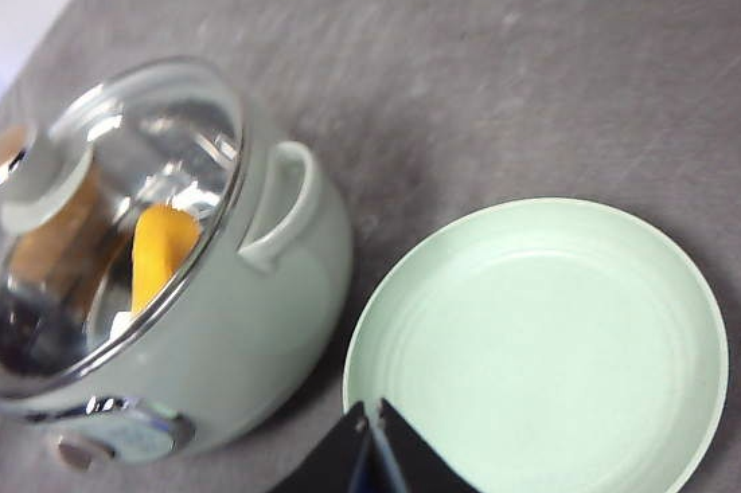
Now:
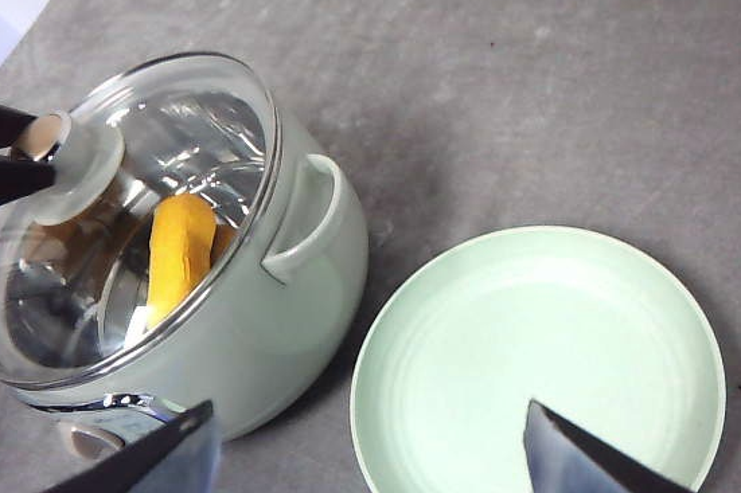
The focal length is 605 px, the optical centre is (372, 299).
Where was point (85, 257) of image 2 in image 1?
[72, 276]
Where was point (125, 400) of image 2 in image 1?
[109, 405]
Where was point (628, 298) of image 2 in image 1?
[619, 263]
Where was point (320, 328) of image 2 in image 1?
[307, 322]
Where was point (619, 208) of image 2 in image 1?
[602, 177]
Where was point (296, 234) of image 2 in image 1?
[272, 222]
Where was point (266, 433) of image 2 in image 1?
[262, 439]
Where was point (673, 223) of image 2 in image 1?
[658, 185]
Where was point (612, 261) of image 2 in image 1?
[598, 226]
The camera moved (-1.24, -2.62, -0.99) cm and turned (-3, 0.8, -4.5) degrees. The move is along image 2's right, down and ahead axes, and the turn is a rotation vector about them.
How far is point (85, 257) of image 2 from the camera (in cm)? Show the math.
Match in image 1: (72, 276)
Lens distortion: small
Without the rotation = (72, 276) rotated by (3, -0.8, 4.5) degrees = (64, 220)
Parallax in y = 220 − 257 = -37 px
Pixels from centre = 220 − 299 = -79 px
Depth = (focal length × move down − pixels from centre × move ahead) ÷ parallax = (605 × (-2.62) − (-79) × (-0.99)) ÷ (-37) = (-1585.1 − 78.21) ÷ (-37) = -1663.31 ÷ (-37) = 45.0 cm
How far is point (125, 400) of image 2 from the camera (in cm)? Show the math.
Match in image 1: (109, 405)
Lens distortion: small
Without the rotation = (109, 405) rotated by (3, -0.8, 4.5) degrees = (94, 352)
Parallax in y = 352 − 400 = -48 px
Pixels from centre = 352 − 299 = 53 px
Depth = (focal length × move down − pixels from centre × move ahead) ÷ parallax = (605 × (-2.62) − 53 × (-0.99)) ÷ (-48) = (-1585.1 − (-52.47)) ÷ (-48) = -1532.63 ÷ (-48) = 31.9 cm
